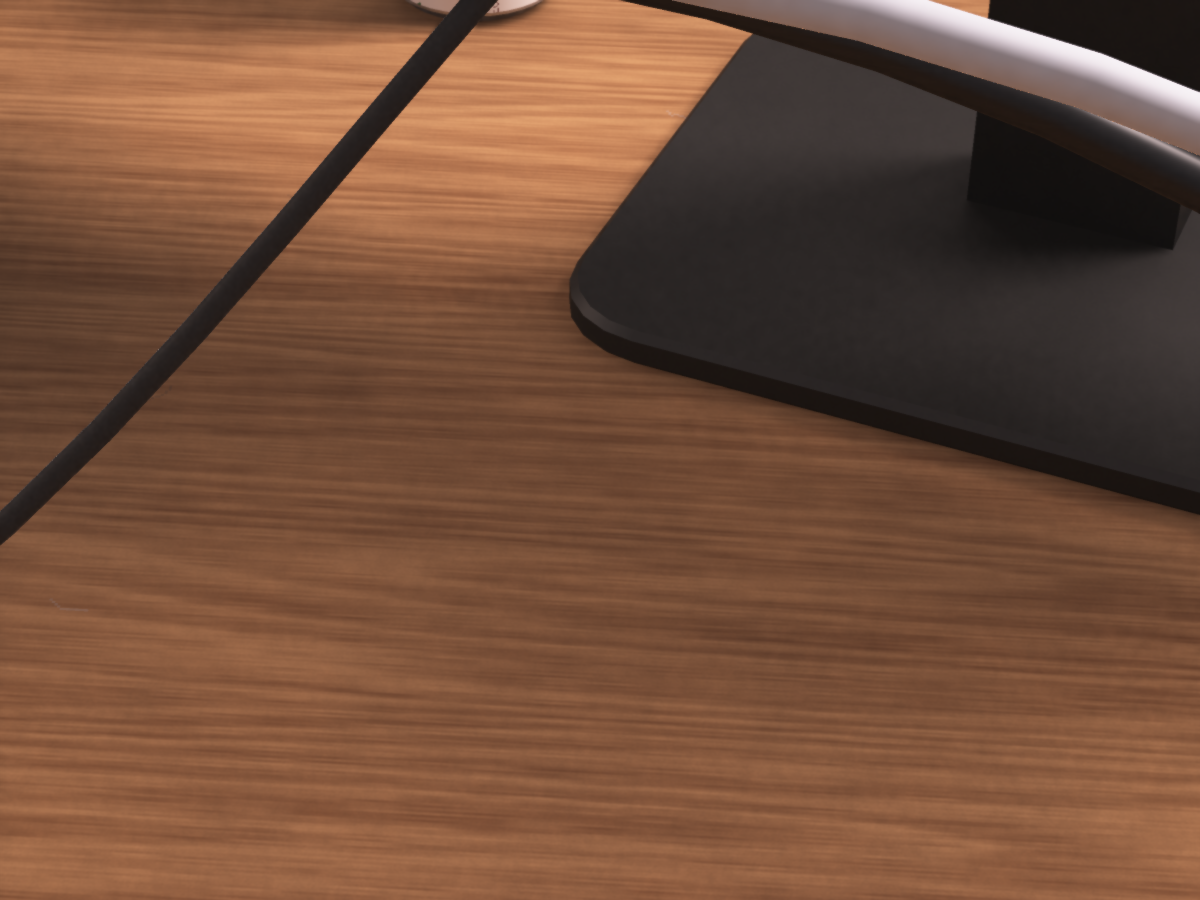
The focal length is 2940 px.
> From where the camera sits, does pixel column 609, row 207 lie nearer than pixel column 821, row 844?
No.
> From where the camera sits, does pixel column 334, row 352 lie nearer than pixel column 492, row 698?
No.
> From where the camera sits, does pixel column 718, row 256 lie nearer than pixel column 83, row 644?
No.
> Distance of pixel column 914, row 307 from the lens (centimetres)?
About 72.9cm.
> Could you work out the distance between pixel column 821, row 844 and pixel column 718, row 256 (centimetres)?
About 19.5cm.
